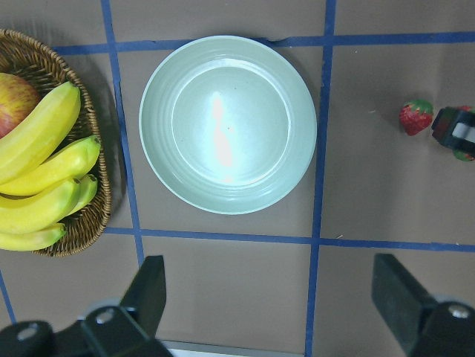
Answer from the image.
Operator: Which direction along each gripper axis, and how far, to get the fingertips on the small red strawberry at (x=416, y=114)? (Unit: metres)
Robot: right 0.156 meters / up 0.060 meters / forward 0.205 meters
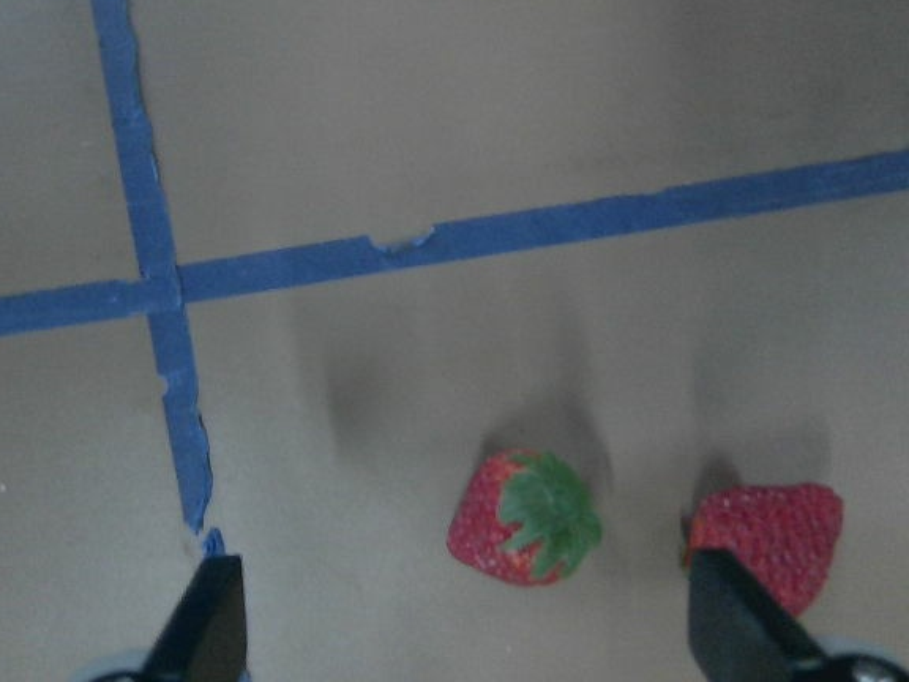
Operator: Which direction along each gripper axis, and how far, to get the fingertips on the small red strawberry at (x=524, y=528)? (Unit: metres)
Robot: right 0.014 meters / up 0.007 meters / forward 0.005 meters
